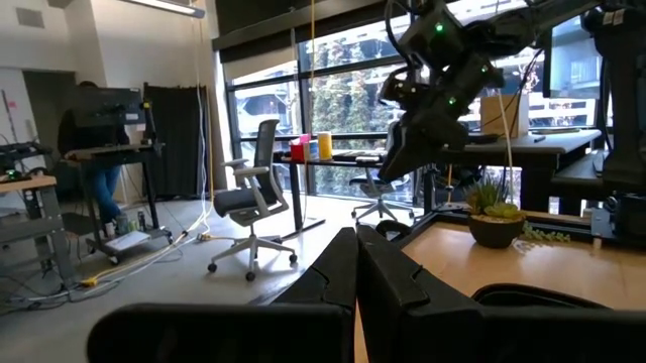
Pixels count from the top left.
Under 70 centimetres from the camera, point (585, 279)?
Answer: yes
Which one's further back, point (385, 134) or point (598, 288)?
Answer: point (385, 134)
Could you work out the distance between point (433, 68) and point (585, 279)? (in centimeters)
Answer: ~39.3 centimetres
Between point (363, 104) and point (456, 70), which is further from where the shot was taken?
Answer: point (363, 104)
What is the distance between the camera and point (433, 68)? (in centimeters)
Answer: ~42.9 centimetres
